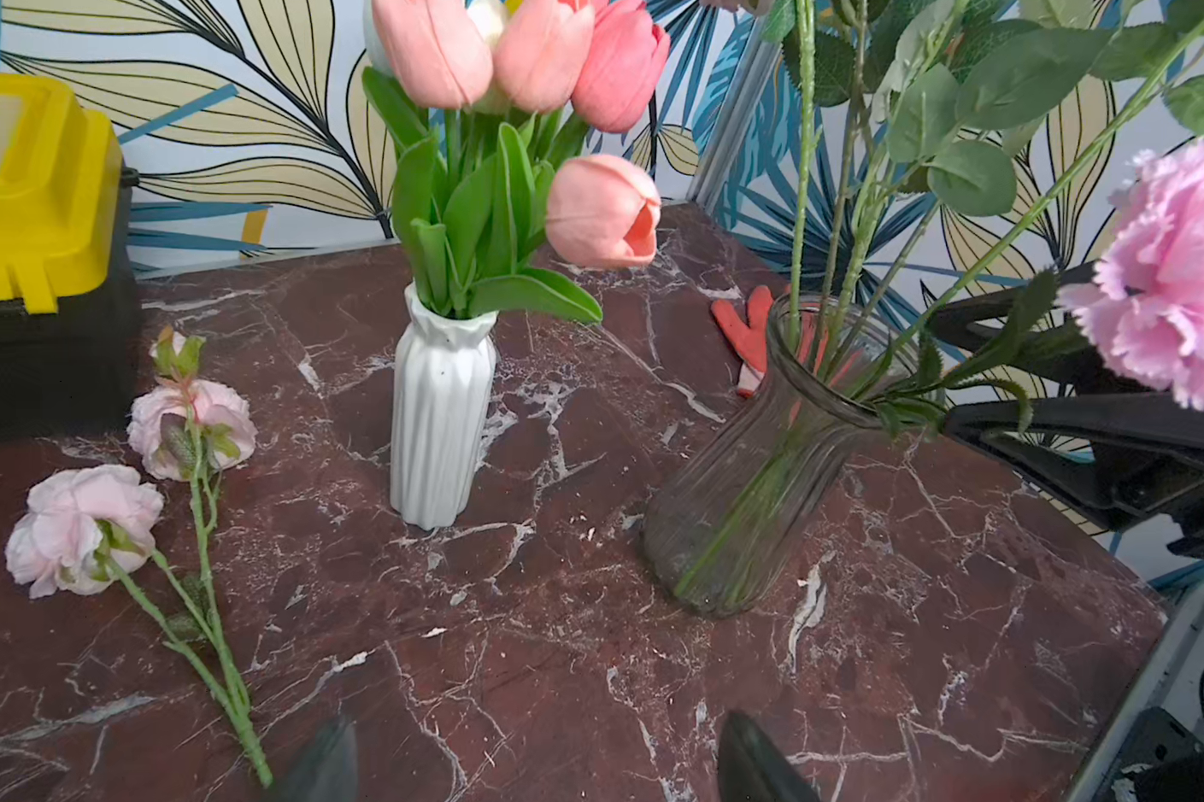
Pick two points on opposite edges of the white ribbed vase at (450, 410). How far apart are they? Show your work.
Real size ~ 5.6 cm
Edges: (394, 402), (486, 415)
Size in pixels = sqrt((486 - 394)**2 + (415 - 402)**2) = 93 px
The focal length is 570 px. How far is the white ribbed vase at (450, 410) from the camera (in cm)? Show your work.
Depth = focal length * real size / size in pixels = 570 * 5.6 / 93 = 34.3 cm
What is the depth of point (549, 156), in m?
0.25
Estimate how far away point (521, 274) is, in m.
0.25
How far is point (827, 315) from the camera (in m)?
0.34
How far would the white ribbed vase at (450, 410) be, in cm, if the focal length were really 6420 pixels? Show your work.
Depth = focal length * real size / size in pixels = 6420 * 5.6 / 93 = 386.6 cm
